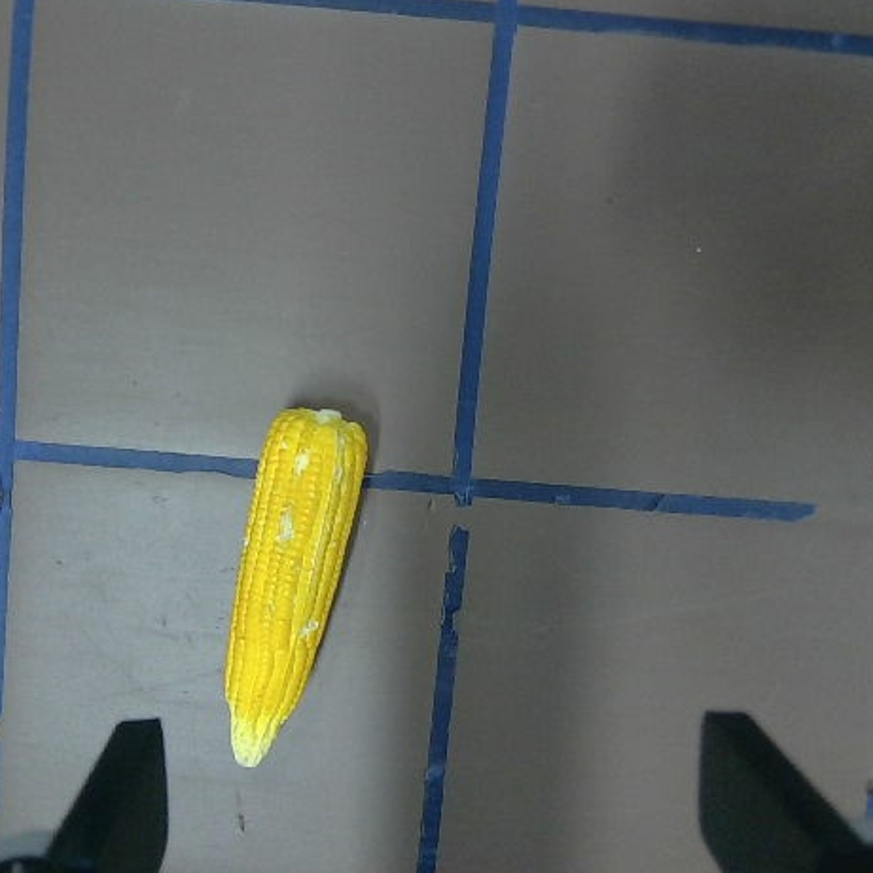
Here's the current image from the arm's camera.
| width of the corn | 46 mm |
